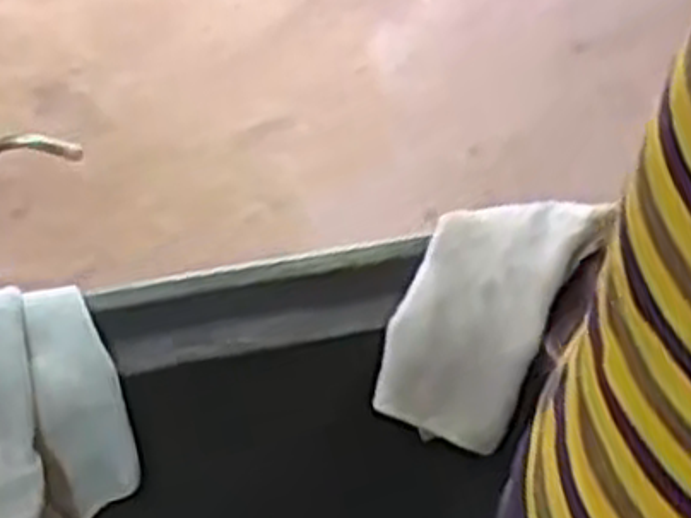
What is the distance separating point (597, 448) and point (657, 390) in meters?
0.025

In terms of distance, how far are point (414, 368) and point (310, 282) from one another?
7.5cm

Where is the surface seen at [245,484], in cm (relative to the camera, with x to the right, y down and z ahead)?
(-6.0, 13.4, 73.3)

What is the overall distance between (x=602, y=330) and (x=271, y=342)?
1.346 ft

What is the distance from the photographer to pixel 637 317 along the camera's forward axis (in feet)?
0.887

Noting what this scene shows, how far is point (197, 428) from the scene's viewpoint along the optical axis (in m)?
0.696

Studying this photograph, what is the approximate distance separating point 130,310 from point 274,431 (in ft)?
0.379

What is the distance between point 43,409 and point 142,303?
80mm

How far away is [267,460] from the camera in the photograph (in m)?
0.730

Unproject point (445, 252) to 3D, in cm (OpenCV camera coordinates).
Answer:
(5.6, -0.4, 69.5)

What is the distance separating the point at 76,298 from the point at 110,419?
0.222ft

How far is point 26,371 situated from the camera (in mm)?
646

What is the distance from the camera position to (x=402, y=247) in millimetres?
714

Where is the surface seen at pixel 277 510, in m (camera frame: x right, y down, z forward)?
(-0.041, 0.153, 0.752)

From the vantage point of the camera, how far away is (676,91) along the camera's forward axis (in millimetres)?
256

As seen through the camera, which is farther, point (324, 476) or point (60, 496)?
point (324, 476)

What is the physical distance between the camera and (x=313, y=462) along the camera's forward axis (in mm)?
745

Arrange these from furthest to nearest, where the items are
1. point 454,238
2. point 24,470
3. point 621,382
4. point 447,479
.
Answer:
1. point 447,479
2. point 454,238
3. point 24,470
4. point 621,382

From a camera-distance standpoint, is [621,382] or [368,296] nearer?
[621,382]

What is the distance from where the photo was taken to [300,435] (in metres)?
0.729

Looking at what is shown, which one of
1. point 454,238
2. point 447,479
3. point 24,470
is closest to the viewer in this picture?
point 24,470

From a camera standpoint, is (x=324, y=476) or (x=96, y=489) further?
(x=324, y=476)

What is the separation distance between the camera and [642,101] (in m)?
2.169
